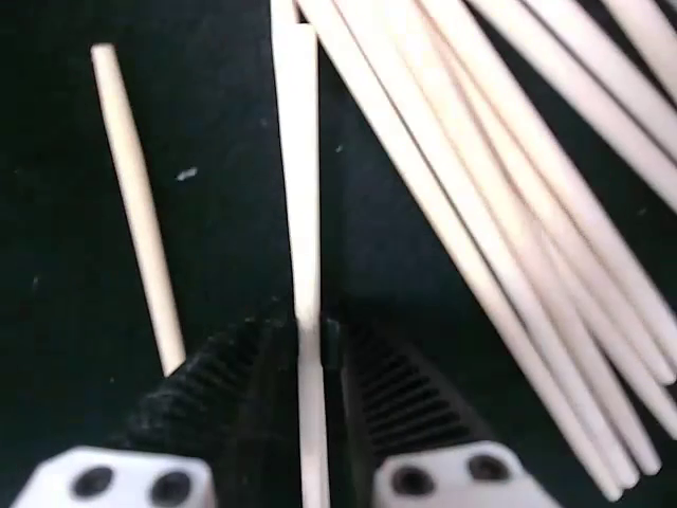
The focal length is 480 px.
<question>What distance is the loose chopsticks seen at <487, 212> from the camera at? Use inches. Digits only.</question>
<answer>4.1</answer>
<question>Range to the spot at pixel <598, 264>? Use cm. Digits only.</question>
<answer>10.9</answer>
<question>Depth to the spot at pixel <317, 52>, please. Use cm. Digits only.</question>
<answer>9.5</answer>
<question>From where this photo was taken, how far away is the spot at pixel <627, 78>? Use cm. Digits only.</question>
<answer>9.4</answer>
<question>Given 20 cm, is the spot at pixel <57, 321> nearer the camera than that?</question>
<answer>yes</answer>
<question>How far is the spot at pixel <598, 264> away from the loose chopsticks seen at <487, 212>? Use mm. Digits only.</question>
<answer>29</answer>
